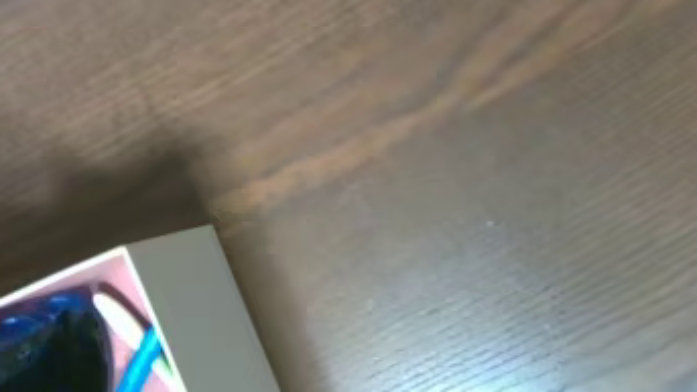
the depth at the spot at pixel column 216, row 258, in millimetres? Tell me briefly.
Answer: 401 millimeters.
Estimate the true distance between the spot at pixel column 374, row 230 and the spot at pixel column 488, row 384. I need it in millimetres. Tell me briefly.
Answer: About 107 millimeters.
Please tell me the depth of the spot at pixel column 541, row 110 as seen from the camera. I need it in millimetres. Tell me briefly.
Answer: 357 millimeters or so.
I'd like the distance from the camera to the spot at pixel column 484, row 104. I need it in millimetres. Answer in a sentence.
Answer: Its depth is about 365 millimeters.
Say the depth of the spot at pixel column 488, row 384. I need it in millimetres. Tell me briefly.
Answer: Depth: 374 millimeters.
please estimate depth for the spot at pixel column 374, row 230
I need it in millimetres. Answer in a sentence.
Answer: That's 386 millimeters.
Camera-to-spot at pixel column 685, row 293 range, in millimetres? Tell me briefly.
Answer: Roughly 343 millimeters.
